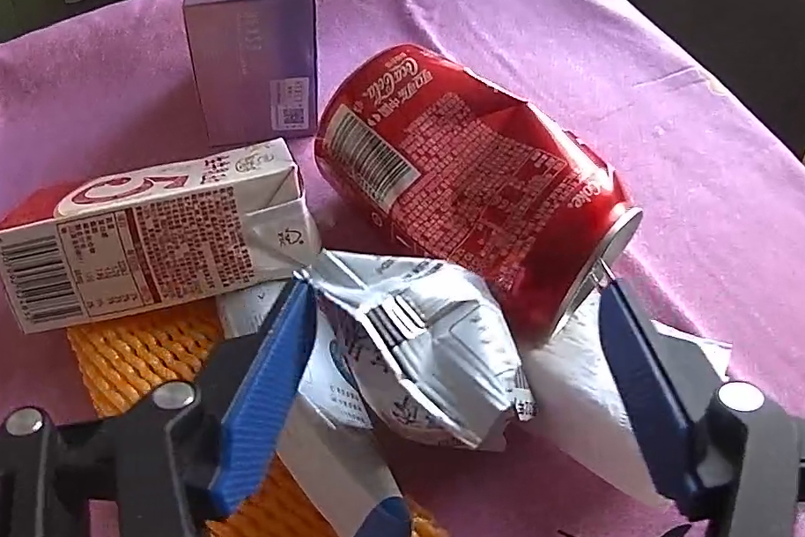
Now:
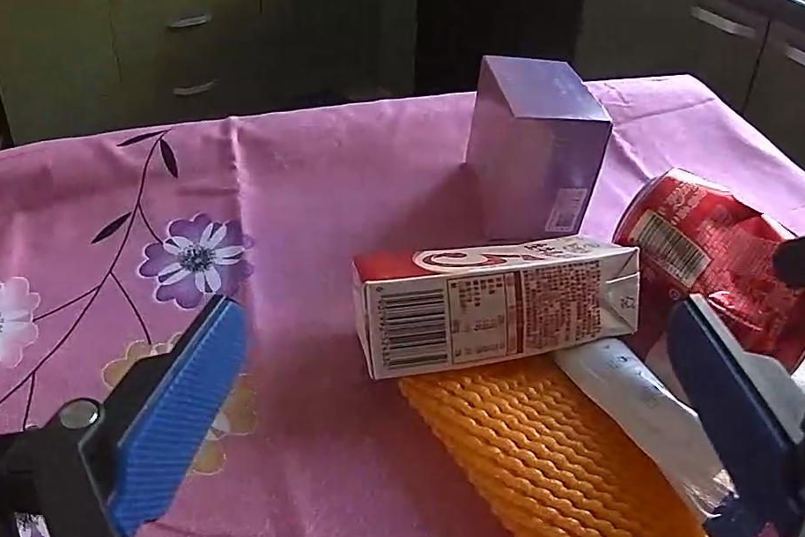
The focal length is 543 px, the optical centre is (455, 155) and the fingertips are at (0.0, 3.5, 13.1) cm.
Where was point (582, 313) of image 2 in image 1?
[220, 254]
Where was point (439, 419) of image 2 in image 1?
[87, 378]
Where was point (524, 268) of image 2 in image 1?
[139, 203]
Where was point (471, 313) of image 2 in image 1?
[89, 260]
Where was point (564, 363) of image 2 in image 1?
[221, 314]
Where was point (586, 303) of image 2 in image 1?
[222, 242]
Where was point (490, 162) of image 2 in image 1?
[197, 57]
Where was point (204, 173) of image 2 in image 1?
out of view
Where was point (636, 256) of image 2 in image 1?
[295, 175]
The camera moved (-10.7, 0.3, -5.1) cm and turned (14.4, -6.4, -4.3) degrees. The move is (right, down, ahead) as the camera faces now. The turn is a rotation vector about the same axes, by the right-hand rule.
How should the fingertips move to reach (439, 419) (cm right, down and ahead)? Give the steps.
In image 1: (87, 378)
Lens distortion: too large to triangulate
Estimated depth ≈ 18.1 cm
Right of the camera ≈ -0.6 cm
Down from the camera ≈ 9.6 cm
From the fingertips = (right, down, depth) - fingertips = (-0.6, 9.6, 18.1) - (0.0, 3.5, 13.1) = (-0.6, 6.1, 5.0) cm
Is that point where the fingertips would close? no
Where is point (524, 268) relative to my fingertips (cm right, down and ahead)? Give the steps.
In image 1: (139, 203)
Lens distortion: too large to triangulate
Estimated depth ≈ 19.6 cm
Right of the camera = (x - centre x) * depth / focal length = (524 - 455) * 19.6 / 543 = 2.5 cm
Down from the camera = (y - centre y) * depth / focal length = (268 - 155) * 19.6 / 543 = 4.1 cm
From the fingertips = (right, down, depth) - fingertips = (2.5, 4.1, 19.6) - (0.0, 3.5, 13.1) = (2.5, 0.6, 6.5) cm
Is that point where the fingertips would close? no
